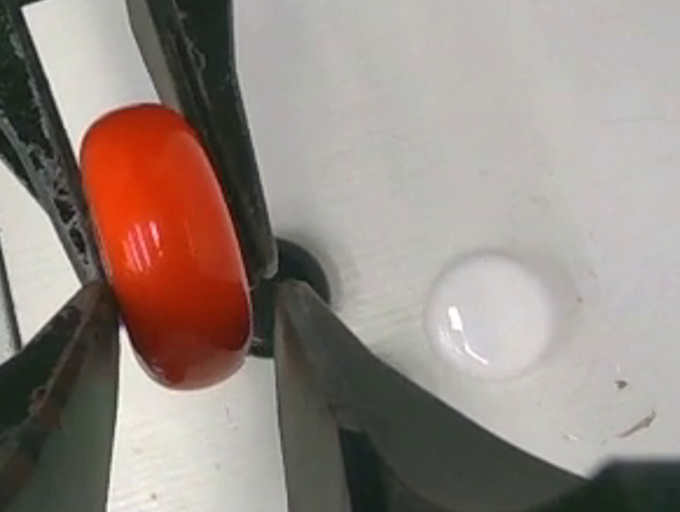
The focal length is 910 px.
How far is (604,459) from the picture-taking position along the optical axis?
37.2 cm

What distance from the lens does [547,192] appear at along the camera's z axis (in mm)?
388

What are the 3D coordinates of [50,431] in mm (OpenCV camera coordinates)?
(-28, 17, 85)

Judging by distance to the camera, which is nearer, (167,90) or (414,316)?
(167,90)

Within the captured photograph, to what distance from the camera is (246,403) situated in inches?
14.92

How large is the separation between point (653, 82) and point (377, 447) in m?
0.346

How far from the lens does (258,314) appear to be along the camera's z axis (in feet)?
1.199

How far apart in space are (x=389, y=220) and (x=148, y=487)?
0.149 m

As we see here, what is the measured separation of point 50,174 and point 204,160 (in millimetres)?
28

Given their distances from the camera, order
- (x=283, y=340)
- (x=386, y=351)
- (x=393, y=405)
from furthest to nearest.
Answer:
(x=386, y=351) > (x=283, y=340) > (x=393, y=405)

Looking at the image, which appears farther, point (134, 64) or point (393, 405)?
point (134, 64)

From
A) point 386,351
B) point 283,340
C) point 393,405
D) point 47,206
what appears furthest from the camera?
point 386,351

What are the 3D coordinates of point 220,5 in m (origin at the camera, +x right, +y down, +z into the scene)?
(-0.020, -0.043, 0.152)

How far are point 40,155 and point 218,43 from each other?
0.036 meters

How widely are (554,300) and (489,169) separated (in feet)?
0.194

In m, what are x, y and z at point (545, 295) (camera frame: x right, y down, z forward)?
(0.078, 0.015, 0.369)

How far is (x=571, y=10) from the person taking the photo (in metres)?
0.399

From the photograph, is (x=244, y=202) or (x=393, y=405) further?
(x=244, y=202)

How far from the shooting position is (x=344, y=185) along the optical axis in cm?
39.1

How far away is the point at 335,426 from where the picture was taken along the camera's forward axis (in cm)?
9.0

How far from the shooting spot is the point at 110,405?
135 mm

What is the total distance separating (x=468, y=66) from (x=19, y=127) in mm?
280

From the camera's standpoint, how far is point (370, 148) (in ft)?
1.290
